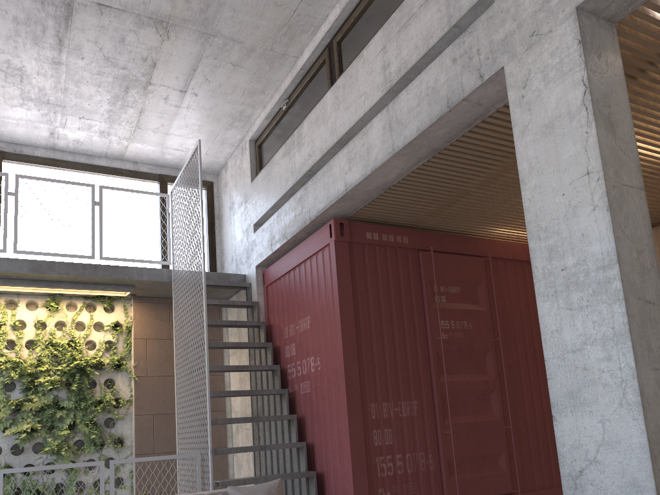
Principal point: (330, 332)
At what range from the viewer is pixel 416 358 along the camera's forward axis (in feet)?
19.0

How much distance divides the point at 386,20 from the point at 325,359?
312 cm

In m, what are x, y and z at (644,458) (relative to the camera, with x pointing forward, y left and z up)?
(2.64, -1.47, -0.59)

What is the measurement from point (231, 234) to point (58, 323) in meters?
2.59

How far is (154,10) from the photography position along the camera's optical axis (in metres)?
5.31

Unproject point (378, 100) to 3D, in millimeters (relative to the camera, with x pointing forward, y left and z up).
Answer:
(4725, -401, 1943)

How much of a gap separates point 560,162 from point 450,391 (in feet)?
10.5

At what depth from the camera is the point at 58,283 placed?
6.66m

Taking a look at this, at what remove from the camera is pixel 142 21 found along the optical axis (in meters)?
5.43

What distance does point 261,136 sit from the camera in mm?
7287

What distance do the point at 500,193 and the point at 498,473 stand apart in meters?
2.89

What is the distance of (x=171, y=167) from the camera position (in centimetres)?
836

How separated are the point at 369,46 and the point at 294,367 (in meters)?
3.31

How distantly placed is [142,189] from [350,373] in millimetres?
4665

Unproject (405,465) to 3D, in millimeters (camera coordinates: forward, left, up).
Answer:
(5512, -739, -1297)

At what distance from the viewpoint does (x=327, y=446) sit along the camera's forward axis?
5653 millimetres

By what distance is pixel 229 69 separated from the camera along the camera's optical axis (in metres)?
6.23

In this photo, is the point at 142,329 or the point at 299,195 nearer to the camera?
the point at 299,195

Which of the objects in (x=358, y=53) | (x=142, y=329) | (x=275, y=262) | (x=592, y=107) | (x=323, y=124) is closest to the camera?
(x=592, y=107)

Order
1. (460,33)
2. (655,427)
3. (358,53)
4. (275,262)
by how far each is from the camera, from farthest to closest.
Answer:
(275,262) → (358,53) → (460,33) → (655,427)

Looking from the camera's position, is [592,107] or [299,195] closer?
[592,107]

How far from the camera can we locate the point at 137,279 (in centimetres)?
683
